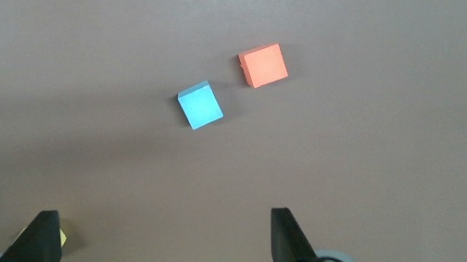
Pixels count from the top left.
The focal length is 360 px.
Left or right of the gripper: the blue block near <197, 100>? right
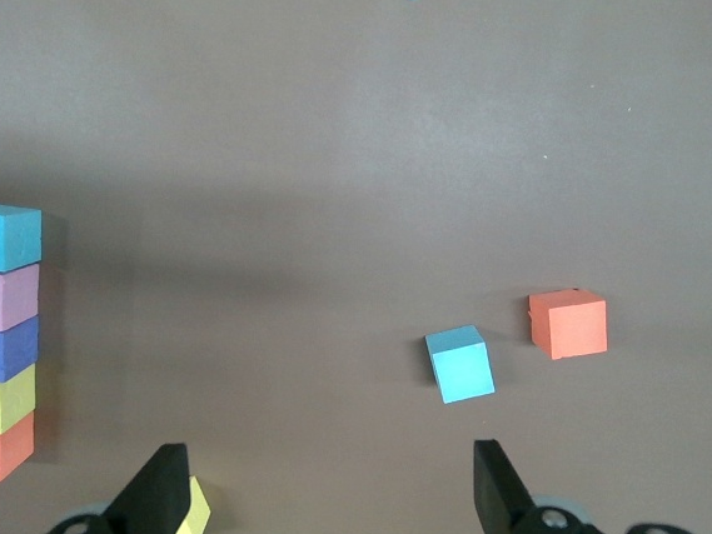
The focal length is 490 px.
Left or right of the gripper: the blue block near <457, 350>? right
